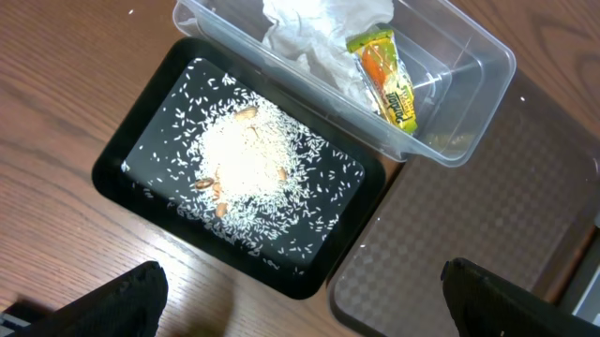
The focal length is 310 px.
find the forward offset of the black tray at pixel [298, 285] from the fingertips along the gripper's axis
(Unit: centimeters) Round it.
About 20 cm, forward only.

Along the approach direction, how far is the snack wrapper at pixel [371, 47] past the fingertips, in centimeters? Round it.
Looks like 28 cm.

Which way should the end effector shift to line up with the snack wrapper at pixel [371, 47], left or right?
Going by the photo, right.

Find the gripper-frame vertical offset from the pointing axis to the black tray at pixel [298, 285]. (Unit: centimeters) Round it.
Go 22 cm down.

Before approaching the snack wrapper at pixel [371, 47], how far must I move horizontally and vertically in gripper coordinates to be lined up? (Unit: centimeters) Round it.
Shift 8 cm right and 5 cm up.

